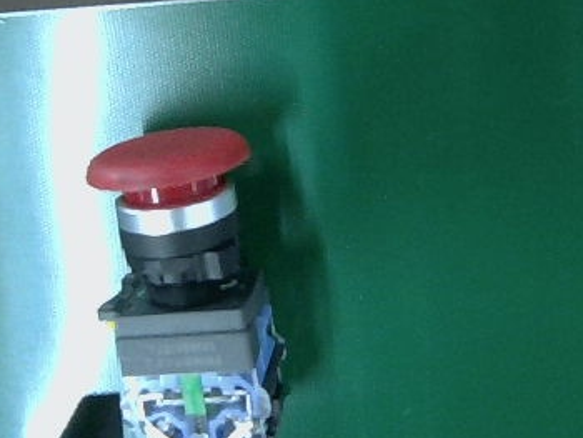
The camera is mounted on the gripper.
<question>How far is it, along the gripper's heading, from the fingertips to the red button? Tell me briefly.</question>
<answer>Roughly 2.2 cm ahead of the tips.</answer>
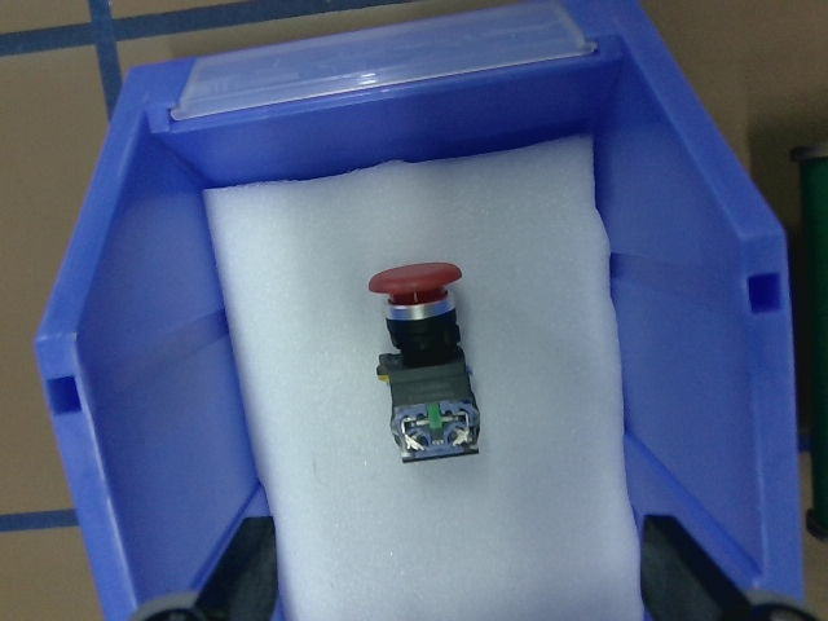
<question>How far is it, along the gripper's heading, from the fingertips to the red button? Tell me briefly.</question>
<answer>Roughly 8.0 cm ahead of the tips.</answer>
